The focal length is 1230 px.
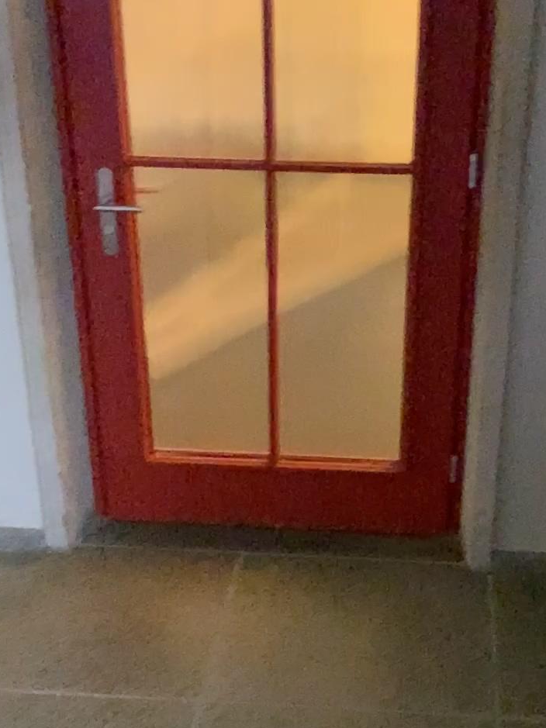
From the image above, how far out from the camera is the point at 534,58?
2901 mm

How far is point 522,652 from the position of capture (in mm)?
3117

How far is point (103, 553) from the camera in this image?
3.59 metres

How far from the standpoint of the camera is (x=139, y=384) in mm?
3575

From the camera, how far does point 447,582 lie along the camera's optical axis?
11.2 ft

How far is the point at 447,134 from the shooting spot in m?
3.18

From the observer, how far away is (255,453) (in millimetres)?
3616

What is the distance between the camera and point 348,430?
3554 mm

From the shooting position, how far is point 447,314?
11.0ft

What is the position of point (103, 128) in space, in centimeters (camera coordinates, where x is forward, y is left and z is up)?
(331, 44, 61)

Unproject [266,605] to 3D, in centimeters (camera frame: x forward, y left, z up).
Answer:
(334, 2, -66)

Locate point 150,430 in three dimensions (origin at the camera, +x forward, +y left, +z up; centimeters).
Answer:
(362, 36, -20)
